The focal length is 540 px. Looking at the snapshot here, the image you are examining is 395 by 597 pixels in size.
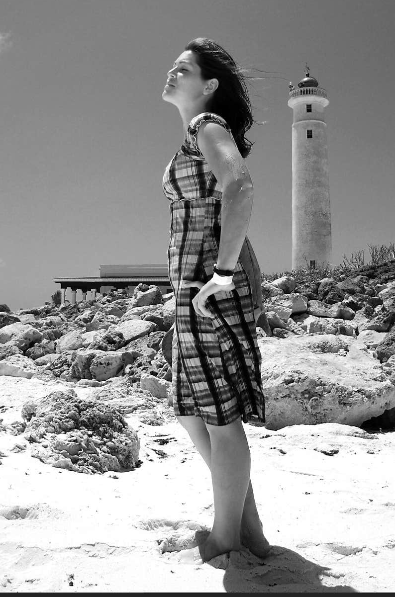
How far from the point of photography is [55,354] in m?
6.89

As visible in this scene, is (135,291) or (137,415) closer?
(137,415)

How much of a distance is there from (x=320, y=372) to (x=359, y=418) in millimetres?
441

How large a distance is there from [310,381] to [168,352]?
1671 mm

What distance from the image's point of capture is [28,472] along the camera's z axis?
2626mm

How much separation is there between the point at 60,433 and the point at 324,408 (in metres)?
1.93

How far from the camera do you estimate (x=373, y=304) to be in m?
8.28

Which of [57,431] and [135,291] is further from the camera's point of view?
[135,291]

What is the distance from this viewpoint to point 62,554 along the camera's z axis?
1.83 m

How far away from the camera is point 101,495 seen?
2479mm

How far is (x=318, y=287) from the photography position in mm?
9683

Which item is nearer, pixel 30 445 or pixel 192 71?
pixel 192 71

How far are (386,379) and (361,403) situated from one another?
1.40ft

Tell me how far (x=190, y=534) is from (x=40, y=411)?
5.31 feet

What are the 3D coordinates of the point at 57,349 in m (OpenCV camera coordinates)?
(-1.88, 0.68, 7.19)

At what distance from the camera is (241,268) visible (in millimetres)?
1868

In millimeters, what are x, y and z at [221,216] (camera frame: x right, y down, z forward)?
(74, -251, 1645)

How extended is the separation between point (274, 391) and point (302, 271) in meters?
12.2

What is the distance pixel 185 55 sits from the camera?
6.47ft

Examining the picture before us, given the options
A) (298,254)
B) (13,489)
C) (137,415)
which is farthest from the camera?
(298,254)

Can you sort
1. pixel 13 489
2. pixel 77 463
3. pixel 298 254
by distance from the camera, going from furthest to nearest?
1. pixel 298 254
2. pixel 77 463
3. pixel 13 489

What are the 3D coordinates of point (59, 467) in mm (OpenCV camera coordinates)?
(-718, 883, 2804)

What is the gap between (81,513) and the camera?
222 cm
